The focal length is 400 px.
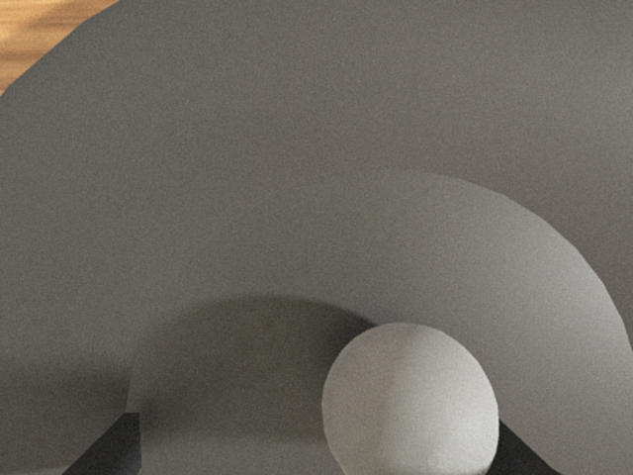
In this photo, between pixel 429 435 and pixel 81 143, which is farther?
pixel 81 143

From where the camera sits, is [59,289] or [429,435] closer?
[429,435]

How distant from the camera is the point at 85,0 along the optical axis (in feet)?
0.36

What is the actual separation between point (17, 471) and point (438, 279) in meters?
0.12

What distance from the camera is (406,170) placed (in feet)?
0.36

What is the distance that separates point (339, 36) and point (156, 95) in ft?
0.15

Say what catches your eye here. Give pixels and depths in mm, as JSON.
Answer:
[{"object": "ball", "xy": [409, 405], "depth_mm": 77}, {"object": "plate", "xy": [315, 223], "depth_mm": 111}]

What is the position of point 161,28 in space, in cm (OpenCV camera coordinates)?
(-3.6, -4.9, 9.3)

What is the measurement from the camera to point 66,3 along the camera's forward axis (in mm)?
109

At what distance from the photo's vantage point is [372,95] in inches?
4.08

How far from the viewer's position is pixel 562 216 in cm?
11.2

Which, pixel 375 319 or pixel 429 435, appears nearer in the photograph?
pixel 429 435

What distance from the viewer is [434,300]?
11.3 cm

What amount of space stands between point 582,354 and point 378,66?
100 mm

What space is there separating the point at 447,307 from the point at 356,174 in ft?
0.15

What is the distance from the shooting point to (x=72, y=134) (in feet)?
0.32

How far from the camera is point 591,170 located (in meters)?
0.11

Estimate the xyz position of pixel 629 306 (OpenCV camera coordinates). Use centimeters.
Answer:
(9.0, 2.0, 11.4)
